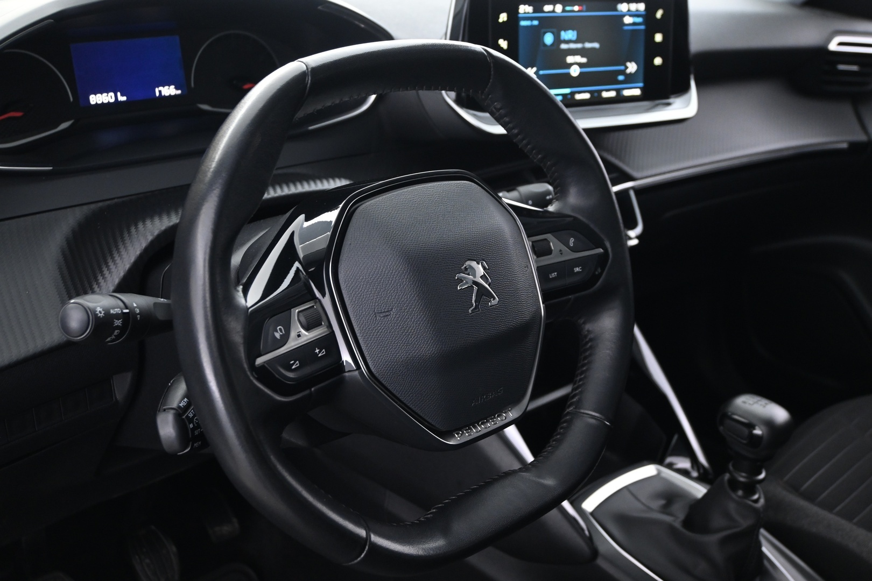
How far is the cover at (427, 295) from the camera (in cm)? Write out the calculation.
Edge pixels: (452, 178), (454, 443)
Real size ≈ 16.6 cm
Apparent size = √((454 - 452)² + (443 - 178)²) = 265 px
Focal length ≈ 990 px
Depth = focal length × real size / apparent size = 990 × 16.6 / 265 = 62.0 cm
